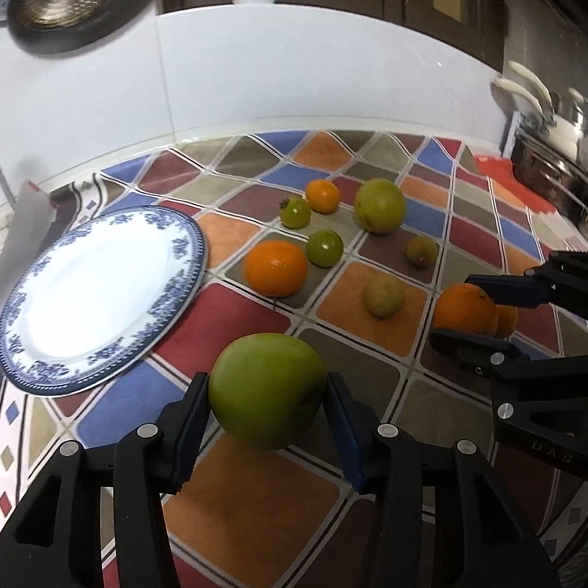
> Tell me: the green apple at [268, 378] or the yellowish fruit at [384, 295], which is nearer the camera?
the green apple
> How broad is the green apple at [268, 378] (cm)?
roughly 4.4 centimetres
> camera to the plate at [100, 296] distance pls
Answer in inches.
roughly 7.8 inches
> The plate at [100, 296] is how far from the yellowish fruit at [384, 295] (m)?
roughly 0.213 metres
